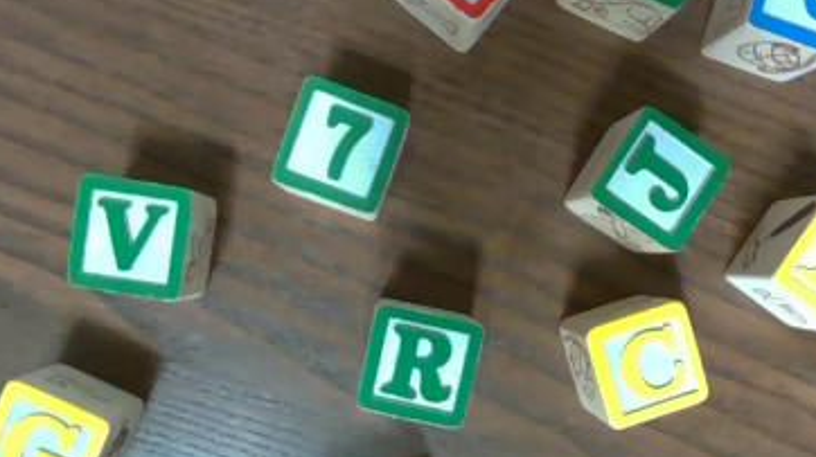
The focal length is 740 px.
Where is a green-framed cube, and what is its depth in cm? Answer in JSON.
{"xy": [348, 129], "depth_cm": 19.3}
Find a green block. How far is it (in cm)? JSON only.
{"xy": [143, 239], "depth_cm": 19.2}
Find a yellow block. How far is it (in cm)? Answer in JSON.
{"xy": [643, 343], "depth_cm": 20.2}
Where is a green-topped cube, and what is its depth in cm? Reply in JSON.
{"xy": [652, 174], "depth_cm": 19.9}
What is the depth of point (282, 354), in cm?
22.7
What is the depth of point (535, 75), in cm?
22.4
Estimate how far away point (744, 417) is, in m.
0.237
